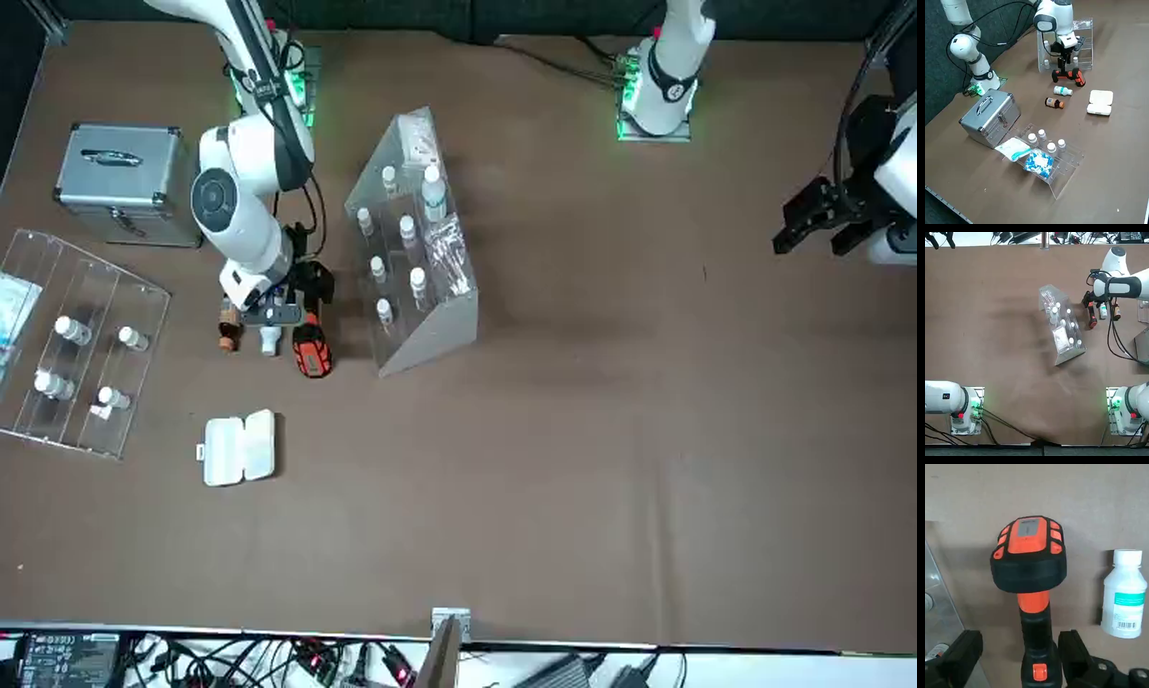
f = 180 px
Need the farther of the barcode scanner at (1030,572) and the spot at pixel (1057,480) from the camera.

The spot at pixel (1057,480).

In terms of distance to the camera, which is greater: the spot at pixel (938,596) or the spot at pixel (1124,612)?

The spot at pixel (938,596).

Give me the range from the camera to the spot at pixel (1086,489).

213 mm.

Depth of the spot at pixel (1126,474) from the viewer?

208 mm.

